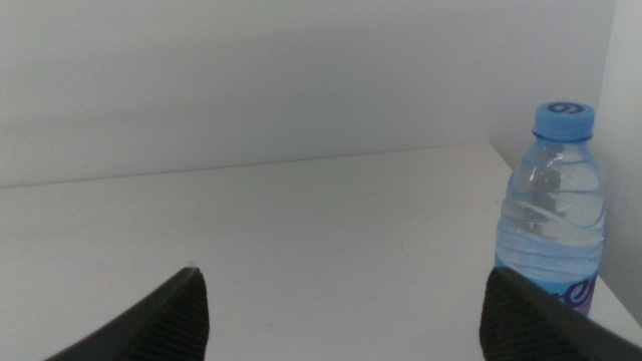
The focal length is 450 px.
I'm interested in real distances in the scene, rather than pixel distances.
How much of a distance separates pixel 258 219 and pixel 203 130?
18.8 cm

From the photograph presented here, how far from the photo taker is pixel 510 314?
0.102 meters

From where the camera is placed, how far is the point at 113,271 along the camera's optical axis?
0.447 metres

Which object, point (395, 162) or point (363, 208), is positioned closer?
point (363, 208)

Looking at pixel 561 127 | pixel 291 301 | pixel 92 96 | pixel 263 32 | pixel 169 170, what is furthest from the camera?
pixel 169 170

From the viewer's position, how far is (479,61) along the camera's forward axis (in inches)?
23.23

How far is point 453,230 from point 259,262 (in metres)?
0.197

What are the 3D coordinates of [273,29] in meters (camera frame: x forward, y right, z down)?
(0.568, -0.051, -0.192)

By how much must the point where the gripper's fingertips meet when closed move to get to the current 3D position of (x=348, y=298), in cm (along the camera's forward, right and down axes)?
(26.1, 2.1, 6.5)

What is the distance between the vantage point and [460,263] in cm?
41.0

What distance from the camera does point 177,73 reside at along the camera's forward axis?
1.945 ft

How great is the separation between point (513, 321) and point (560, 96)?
606 millimetres

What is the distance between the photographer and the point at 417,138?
64.0 centimetres

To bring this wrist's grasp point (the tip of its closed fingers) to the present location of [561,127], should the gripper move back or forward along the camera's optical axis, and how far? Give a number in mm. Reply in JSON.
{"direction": "forward", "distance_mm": 126}

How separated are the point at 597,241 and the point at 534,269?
0.039 metres

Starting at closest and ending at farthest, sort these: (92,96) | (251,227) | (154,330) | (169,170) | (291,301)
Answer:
(154,330) → (291,301) → (251,227) → (92,96) → (169,170)

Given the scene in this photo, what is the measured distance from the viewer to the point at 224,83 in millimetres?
600

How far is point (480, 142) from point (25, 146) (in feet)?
2.106

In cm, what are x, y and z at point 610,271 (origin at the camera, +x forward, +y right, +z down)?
(59.8, 38.9, 11.6)

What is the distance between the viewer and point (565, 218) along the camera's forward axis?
26.3 centimetres

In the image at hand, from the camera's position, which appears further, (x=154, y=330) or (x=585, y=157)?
(x=585, y=157)

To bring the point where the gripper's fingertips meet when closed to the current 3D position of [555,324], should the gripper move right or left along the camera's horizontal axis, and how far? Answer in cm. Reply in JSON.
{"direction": "right", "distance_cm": 3.8}

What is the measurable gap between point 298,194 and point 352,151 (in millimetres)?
130

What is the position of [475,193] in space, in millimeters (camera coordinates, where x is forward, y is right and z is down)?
(522, 186, 12)

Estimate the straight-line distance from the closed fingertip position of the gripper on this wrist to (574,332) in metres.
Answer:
0.054

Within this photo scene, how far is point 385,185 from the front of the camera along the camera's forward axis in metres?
0.561

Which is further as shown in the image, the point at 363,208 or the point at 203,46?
the point at 203,46
